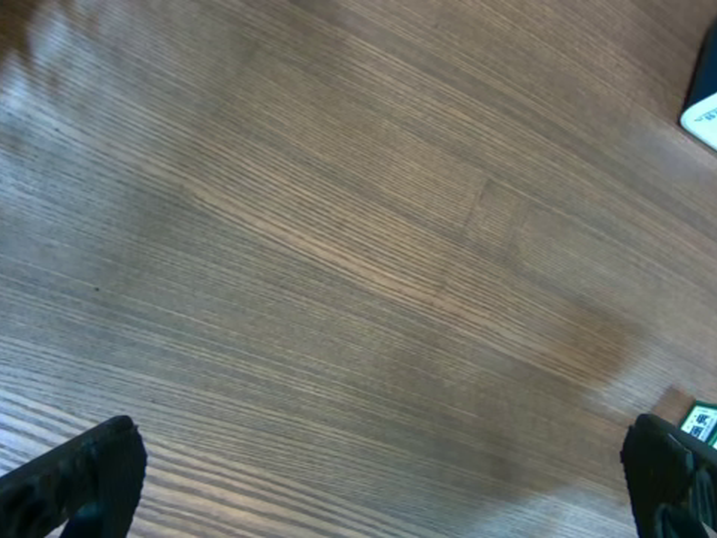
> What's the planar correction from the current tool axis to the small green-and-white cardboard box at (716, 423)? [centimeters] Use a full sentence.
The sideways and vertical offset from the gripper's axis to the small green-and-white cardboard box at (716, 423) is 24.3 centimeters right and 18.3 centimeters down.
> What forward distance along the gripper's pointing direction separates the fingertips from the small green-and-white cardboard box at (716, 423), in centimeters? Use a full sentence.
The gripper's remaining advance to be level with the small green-and-white cardboard box at (716, 423) is 19.7 centimeters.
